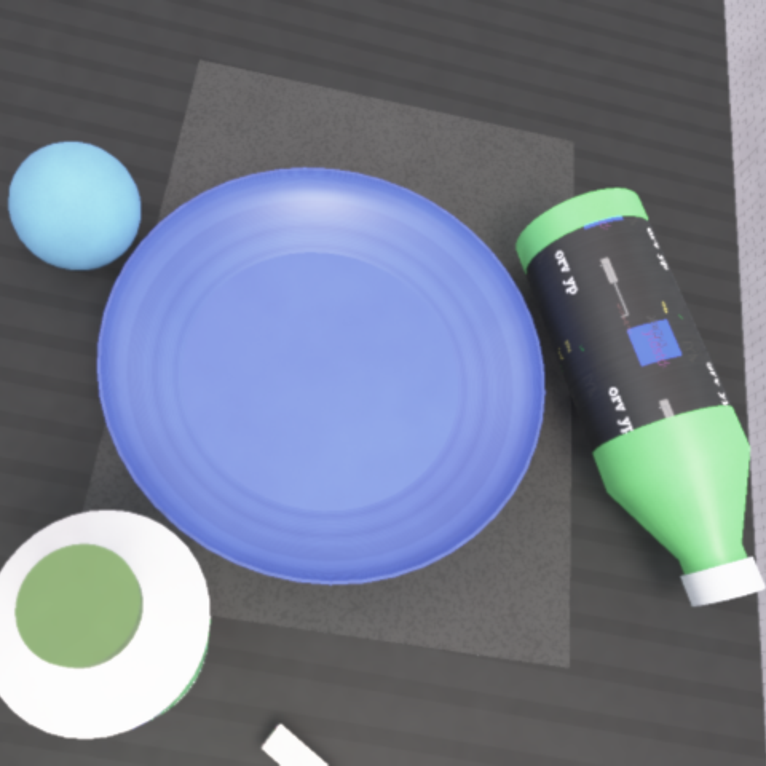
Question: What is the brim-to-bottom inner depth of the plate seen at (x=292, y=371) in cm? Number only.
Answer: 2.2

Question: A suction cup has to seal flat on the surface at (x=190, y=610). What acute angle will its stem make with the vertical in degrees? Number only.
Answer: 54

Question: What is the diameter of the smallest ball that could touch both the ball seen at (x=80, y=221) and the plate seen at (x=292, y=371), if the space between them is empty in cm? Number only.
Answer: 0.5

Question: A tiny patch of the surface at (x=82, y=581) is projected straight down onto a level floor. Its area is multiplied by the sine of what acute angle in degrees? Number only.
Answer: 90

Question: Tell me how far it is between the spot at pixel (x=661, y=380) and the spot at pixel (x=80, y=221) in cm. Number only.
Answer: 25.6

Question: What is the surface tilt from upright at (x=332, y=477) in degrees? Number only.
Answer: 90

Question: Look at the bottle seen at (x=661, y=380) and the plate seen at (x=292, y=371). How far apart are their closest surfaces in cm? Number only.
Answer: 0.7

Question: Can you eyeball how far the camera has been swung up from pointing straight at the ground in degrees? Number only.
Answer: 25

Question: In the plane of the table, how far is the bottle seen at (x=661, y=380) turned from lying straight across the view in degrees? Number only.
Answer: 74

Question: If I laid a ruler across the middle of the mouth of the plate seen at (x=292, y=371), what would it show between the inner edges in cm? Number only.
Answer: 19.9

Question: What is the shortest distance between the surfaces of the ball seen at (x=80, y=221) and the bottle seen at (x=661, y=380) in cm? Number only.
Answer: 18.3

